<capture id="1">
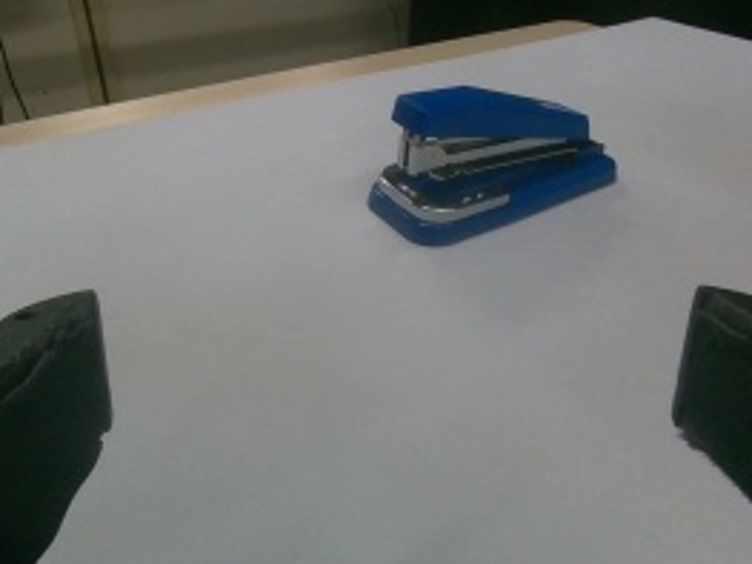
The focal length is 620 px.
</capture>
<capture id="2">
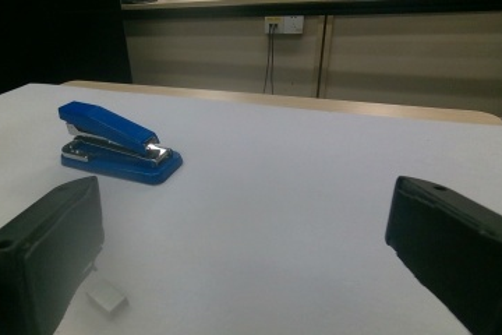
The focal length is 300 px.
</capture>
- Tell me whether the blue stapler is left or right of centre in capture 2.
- Left
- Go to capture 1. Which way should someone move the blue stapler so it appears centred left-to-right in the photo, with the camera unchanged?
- Left
